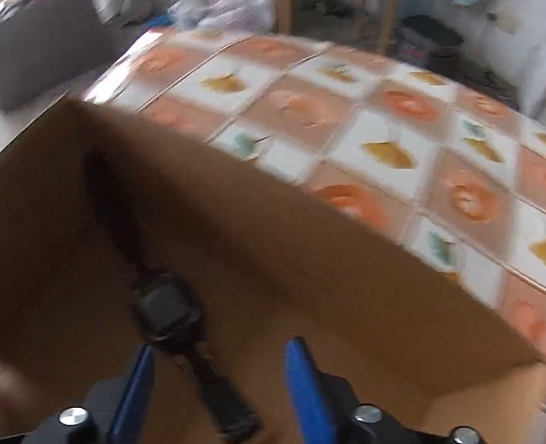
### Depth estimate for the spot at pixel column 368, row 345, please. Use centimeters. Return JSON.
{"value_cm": 20.5}

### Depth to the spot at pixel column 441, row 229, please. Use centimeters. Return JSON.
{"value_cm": 27.9}

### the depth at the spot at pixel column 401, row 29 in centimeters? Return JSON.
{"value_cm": 110.6}

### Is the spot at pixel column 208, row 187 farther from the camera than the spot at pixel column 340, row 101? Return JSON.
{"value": false}

